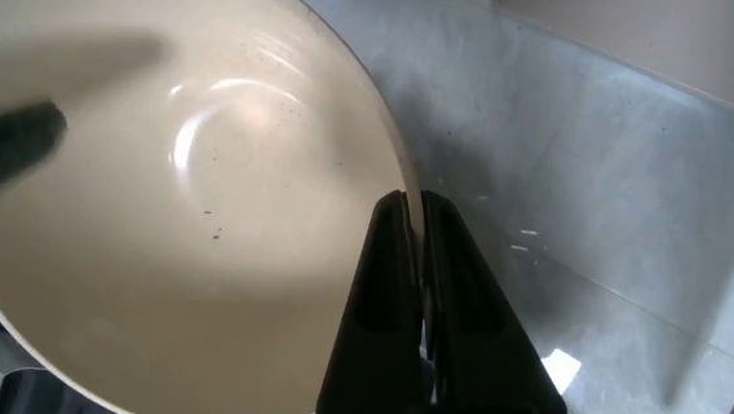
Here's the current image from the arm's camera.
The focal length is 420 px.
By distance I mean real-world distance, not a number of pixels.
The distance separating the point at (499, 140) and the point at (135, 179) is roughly 551 mm.
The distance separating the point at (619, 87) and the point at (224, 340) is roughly 618 mm.
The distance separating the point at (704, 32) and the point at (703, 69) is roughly 38 mm.
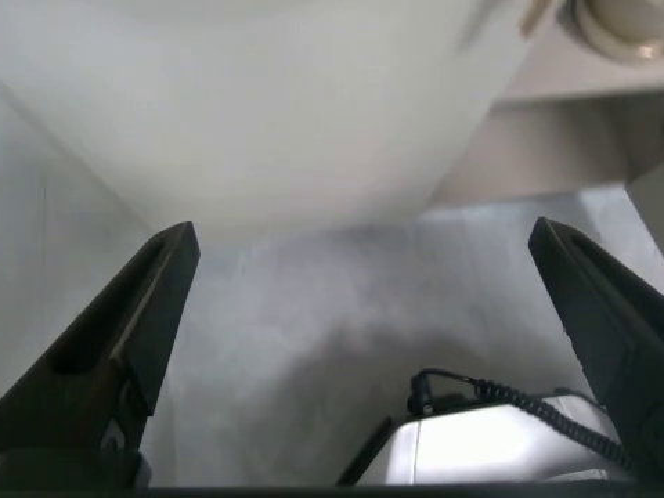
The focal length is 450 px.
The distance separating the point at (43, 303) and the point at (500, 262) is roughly 755 mm.
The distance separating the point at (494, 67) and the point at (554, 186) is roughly 489 mm.
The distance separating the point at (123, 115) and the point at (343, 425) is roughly 624 mm.
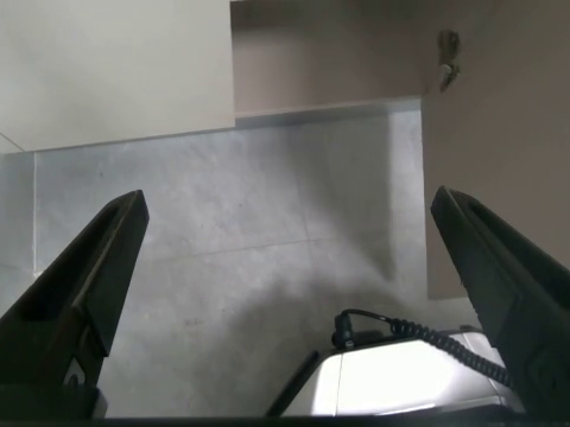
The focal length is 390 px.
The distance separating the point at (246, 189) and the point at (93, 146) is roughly 366 mm.
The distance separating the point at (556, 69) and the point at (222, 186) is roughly 621 mm.
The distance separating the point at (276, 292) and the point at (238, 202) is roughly 217 mm.
